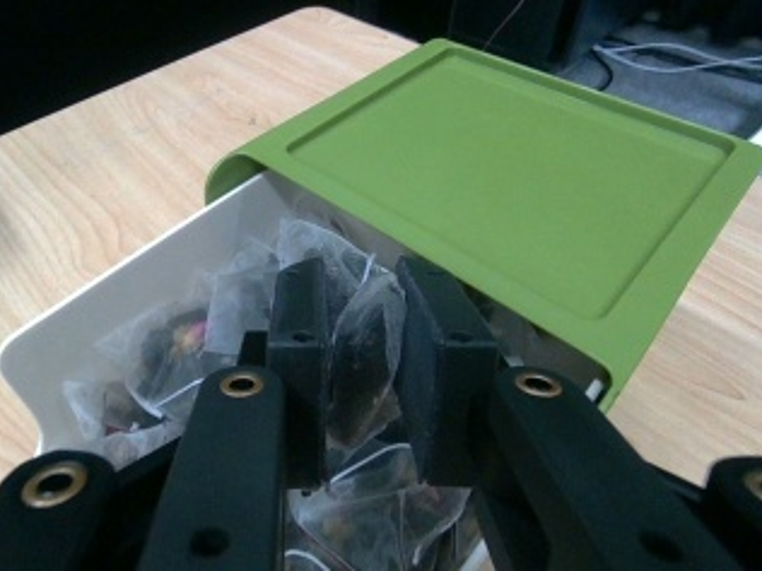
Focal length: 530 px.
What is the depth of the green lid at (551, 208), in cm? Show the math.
Physical size ≈ 13.7 cm
Edge pixels: (333, 96), (687, 278)
Apparent size = √((687 - 333)² + (278 - 96)²) = 398 px
Distance from the camera = focal length · physical size / apparent size = 530 · 13.7 / 398 = 18.2 cm
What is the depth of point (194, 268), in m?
0.196
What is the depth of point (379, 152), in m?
0.190
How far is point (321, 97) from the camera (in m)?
0.457
